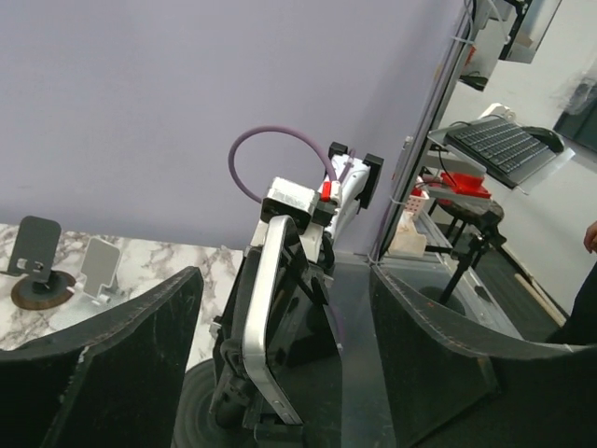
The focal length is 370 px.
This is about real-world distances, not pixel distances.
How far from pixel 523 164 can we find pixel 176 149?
664 millimetres

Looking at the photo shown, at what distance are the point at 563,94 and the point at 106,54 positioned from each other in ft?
8.924

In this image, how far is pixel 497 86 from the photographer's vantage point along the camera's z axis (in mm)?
2949

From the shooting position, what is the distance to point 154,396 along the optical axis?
0.101 meters

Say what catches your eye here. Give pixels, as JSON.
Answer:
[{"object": "silver-edged phone", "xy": [264, 317]}]

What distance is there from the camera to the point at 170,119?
27.60 inches

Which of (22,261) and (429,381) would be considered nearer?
(429,381)

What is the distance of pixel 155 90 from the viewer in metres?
0.669

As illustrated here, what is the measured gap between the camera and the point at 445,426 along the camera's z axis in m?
0.074

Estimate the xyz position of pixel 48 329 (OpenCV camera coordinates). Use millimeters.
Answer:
(-398, 159, 569)

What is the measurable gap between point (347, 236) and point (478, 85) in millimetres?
2964

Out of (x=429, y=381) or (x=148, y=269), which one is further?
(x=148, y=269)

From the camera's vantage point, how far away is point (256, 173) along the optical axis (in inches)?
31.03

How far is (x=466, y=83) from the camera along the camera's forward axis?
328.1cm

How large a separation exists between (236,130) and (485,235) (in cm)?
53.2

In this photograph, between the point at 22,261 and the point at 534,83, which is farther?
the point at 534,83

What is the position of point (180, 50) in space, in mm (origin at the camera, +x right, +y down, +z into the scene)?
(-213, -313, 639)

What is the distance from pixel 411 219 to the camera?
107.7 centimetres
